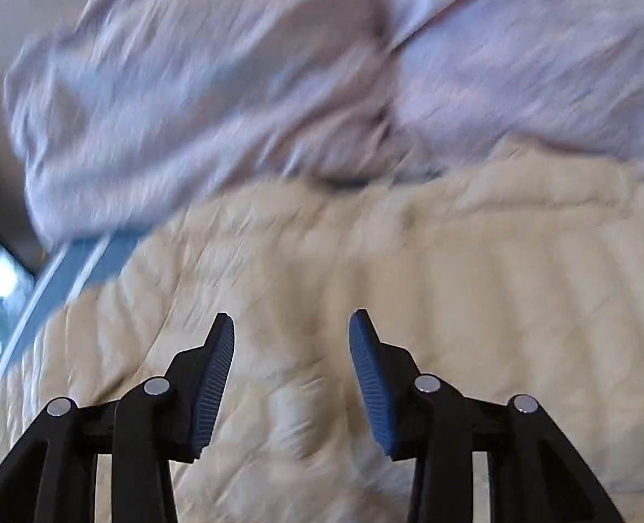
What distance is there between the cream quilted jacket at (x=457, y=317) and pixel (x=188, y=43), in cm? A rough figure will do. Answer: 32
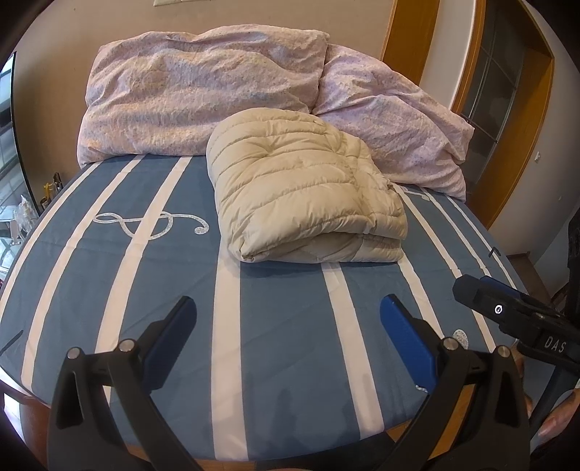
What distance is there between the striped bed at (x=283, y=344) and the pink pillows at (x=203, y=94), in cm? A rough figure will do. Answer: 50
